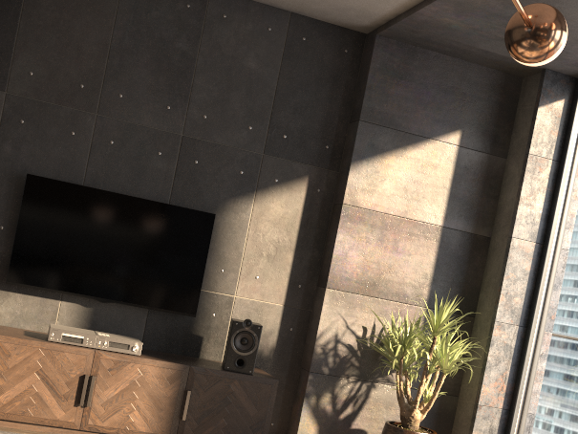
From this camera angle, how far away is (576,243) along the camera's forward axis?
5.74 metres

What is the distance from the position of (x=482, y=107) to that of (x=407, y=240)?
1130 mm

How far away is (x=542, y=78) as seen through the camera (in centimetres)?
607

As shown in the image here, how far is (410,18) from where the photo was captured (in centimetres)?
558

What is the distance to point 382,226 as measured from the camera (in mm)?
6037

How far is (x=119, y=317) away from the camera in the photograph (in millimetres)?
5677

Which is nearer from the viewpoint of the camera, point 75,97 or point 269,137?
point 75,97

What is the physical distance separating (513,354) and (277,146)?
2227 millimetres

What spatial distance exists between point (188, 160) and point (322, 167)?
0.97 meters

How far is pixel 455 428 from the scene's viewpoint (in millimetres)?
6144

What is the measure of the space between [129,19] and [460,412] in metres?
3.62

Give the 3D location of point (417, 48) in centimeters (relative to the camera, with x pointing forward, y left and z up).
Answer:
(613, -91, 119)

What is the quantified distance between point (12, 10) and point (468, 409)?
413 centimetres

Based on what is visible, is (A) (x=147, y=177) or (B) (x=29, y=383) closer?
(B) (x=29, y=383)

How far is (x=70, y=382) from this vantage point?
199 inches

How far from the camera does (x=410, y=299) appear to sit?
6.10 m

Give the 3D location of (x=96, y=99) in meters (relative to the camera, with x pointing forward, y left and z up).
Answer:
(5.66, 1.28, 0.77)

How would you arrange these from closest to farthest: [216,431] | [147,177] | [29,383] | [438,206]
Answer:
[29,383] < [216,431] < [147,177] < [438,206]

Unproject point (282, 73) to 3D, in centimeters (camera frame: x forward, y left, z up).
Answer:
(604, 5, 100)

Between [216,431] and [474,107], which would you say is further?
[474,107]

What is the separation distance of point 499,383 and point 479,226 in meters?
1.16

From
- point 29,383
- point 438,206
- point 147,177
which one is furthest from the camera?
point 438,206

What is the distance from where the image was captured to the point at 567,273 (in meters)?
5.76
